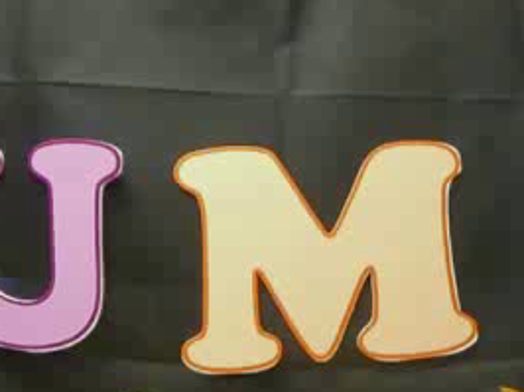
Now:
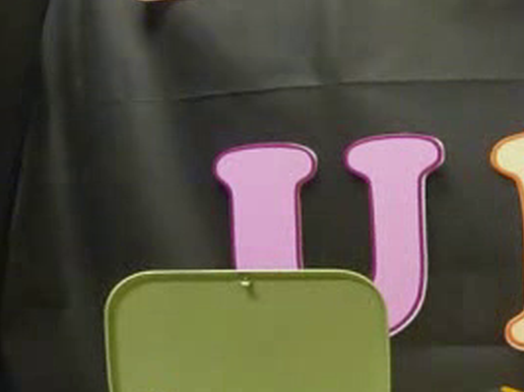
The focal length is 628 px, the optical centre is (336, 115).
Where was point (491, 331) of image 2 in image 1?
[169, 350]
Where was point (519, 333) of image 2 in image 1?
[196, 355]
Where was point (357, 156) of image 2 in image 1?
[40, 159]
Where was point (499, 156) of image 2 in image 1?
[182, 170]
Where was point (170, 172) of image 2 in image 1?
out of view
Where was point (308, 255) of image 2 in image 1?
out of view
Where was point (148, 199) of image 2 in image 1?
out of view
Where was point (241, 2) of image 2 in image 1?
out of view
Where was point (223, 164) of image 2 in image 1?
out of view
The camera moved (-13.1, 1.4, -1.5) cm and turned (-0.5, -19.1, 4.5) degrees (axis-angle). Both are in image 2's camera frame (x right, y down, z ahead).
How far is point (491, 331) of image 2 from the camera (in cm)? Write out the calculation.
Match in image 1: (169, 350)
Lens distortion: too large to triangulate
Depth: about 70.3 cm
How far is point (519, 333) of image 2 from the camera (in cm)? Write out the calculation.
Match in image 1: (196, 355)
Lens distortion: too large to triangulate
Depth: about 69.3 cm
